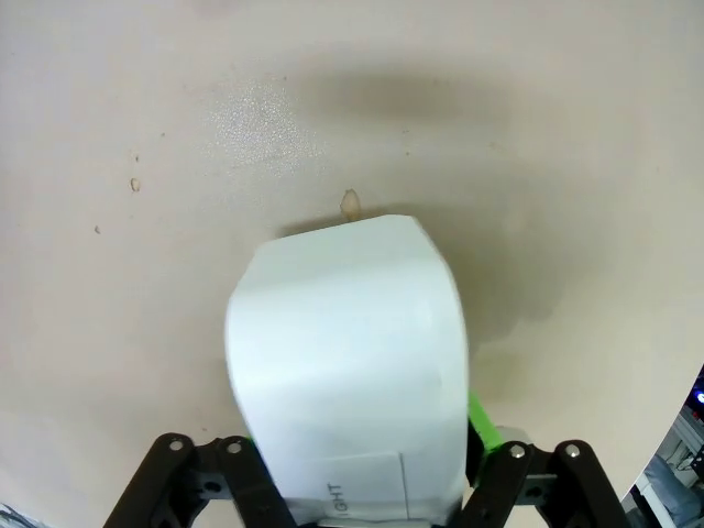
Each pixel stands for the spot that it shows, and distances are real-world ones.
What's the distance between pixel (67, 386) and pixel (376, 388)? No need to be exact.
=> 18 cm.
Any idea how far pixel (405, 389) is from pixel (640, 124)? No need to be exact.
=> 14 cm.
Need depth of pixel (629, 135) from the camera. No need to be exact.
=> 12 cm.
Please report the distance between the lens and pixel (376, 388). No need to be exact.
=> 8 cm.
